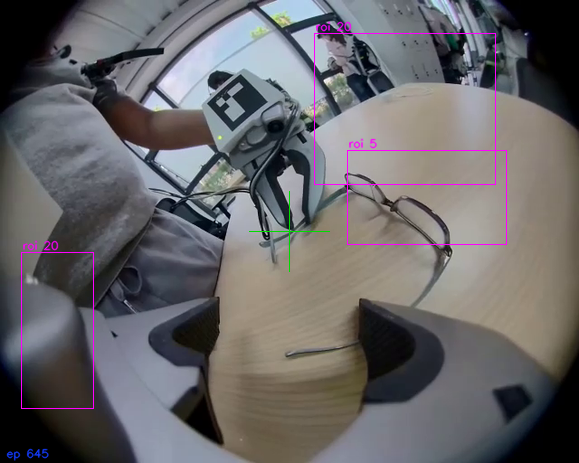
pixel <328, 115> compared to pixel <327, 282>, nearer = pixel <327, 282>
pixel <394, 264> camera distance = 4 inches
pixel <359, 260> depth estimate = 5 inches
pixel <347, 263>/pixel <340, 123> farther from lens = pixel <340, 123>
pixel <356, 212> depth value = 6 inches
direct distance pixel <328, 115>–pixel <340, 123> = 83 inches
